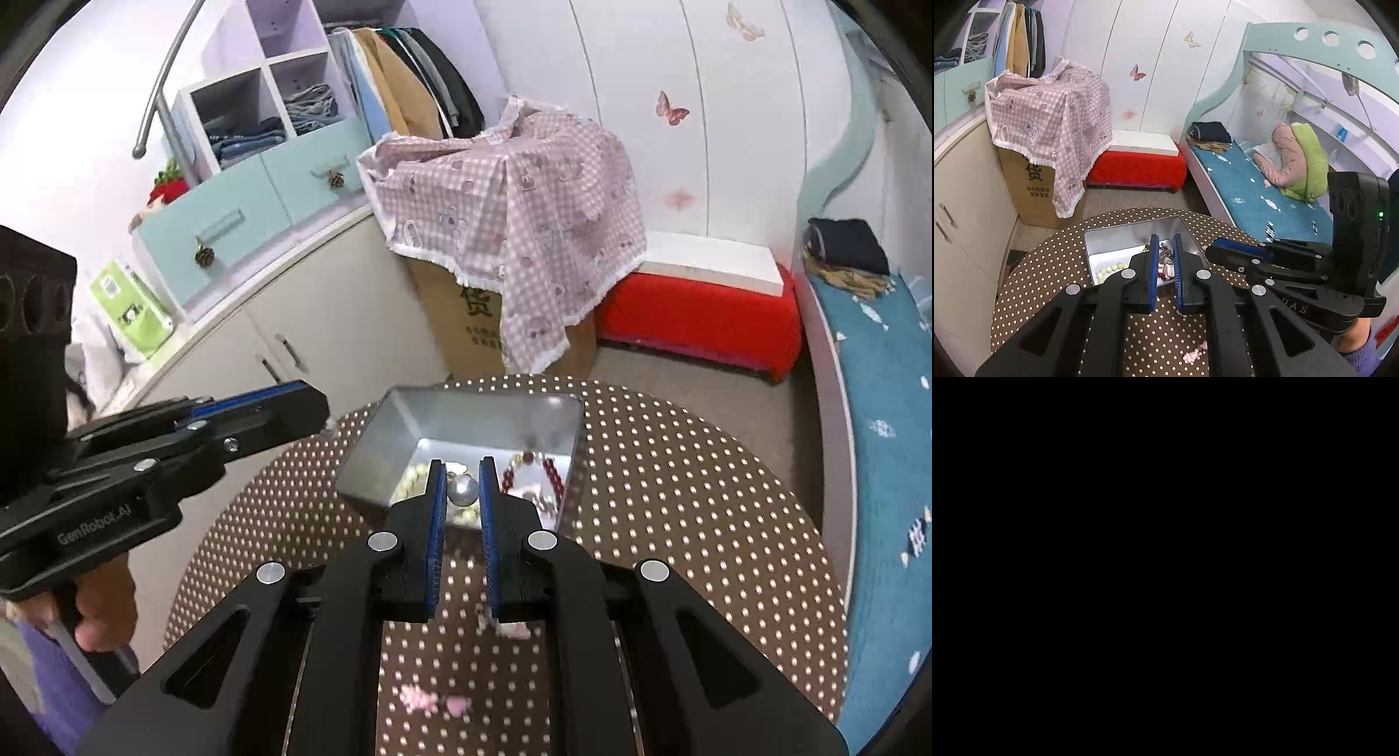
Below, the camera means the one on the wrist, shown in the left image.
How far off is the silver metal box @ (407, 447) from the cabinet @ (303, 325)?
(a) 686 millimetres
(b) 3268 millimetres
(c) 1497 millimetres
(d) 7134 millimetres
(a)

How far off is the grey pearl bead @ (462, 490) from pixel (541, 562)?
(a) 92 millimetres
(b) 25 millimetres
(c) 48 millimetres
(d) 13 millimetres
(c)

How far off is pixel (406, 252) from pixel (259, 295)?
(a) 617 millimetres
(b) 406 millimetres
(b)

How far off is pixel (427, 654) from pixel (151, 331)?
(a) 1908 millimetres
(b) 274 millimetres
(c) 1000 millimetres
(d) 524 millimetres
(c)

How far off is pixel (391, 684) from pixel (366, 558)?
(a) 108 millimetres
(b) 66 millimetres
(c) 177 millimetres
(c)

Quick one: depth of the grey pearl bead @ (462, 490)?
(a) 249 millimetres
(b) 116 millimetres
(b)

What's the camera's distance to the silver metal box @ (407, 447)?
(a) 501 millimetres
(b) 166 millimetres
(c) 288 millimetres
(d) 869 millimetres
(c)

